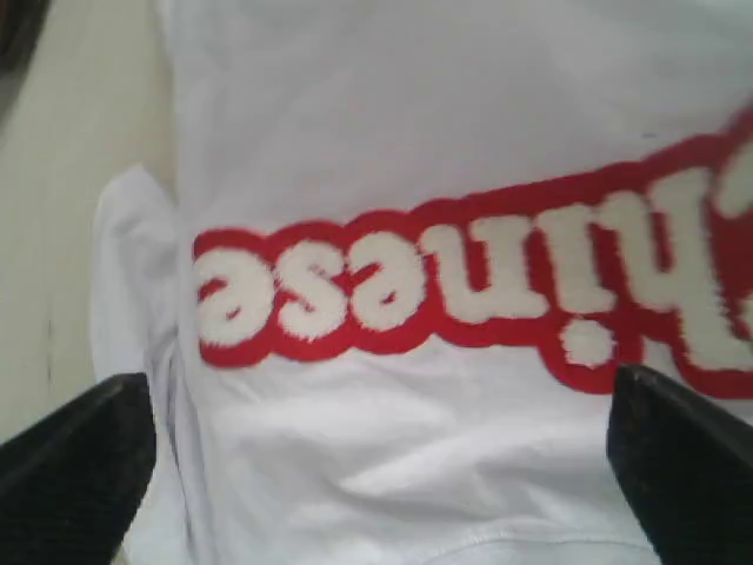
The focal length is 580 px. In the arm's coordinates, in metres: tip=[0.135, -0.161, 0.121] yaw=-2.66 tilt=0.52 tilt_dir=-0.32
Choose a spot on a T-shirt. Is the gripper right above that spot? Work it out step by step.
T-shirt: pixel (453, 208)
Spot straight below the gripper: (498, 333)
Gap right in the image ≈ -0.021 m
Gap up in the image ≈ 0.054 m
Image right, in the arm's axes = (cos(yaw), sin(yaw)) = (cos(-2.66), sin(-2.66)) = (-0.886, -0.463)
Image up, in the arm's axes = (-sin(yaw), cos(yaw)) = (0.463, -0.886)
Move = gap right × image right + gap up × image up = -0.021 × (-0.886, -0.463) + 0.054 × (0.463, -0.886) = (0.044, -0.038) m
Target = tip + move = (0.135, -0.161) + (0.044, -0.038) = (0.179, -0.199) m
Length of the move = √(0.044² + (-0.038)²) = 0.058 m
Lined up (within 0.02 m)? 0.058 ≥ 0.02, so no
